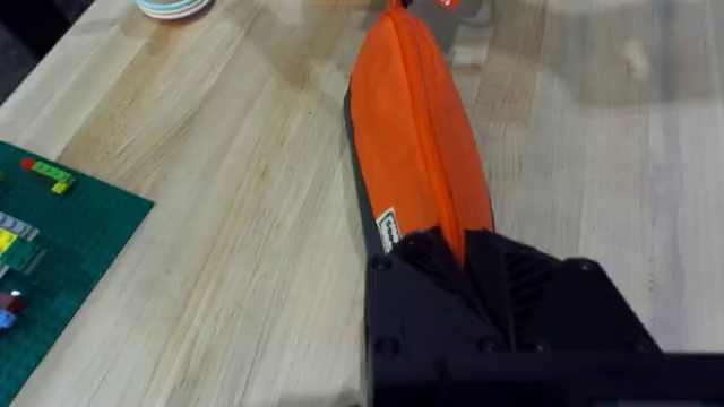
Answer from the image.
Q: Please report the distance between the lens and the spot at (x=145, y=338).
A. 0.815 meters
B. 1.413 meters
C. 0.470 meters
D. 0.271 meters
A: D
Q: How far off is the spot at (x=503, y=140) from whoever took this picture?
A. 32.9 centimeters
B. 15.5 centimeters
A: A
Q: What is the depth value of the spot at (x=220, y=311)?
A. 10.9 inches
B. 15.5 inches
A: A
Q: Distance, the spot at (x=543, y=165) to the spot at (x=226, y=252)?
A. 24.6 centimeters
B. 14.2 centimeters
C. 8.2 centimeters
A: A
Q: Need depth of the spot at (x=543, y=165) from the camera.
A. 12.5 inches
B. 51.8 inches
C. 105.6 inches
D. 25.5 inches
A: A
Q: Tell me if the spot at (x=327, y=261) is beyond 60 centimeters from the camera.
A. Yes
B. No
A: B
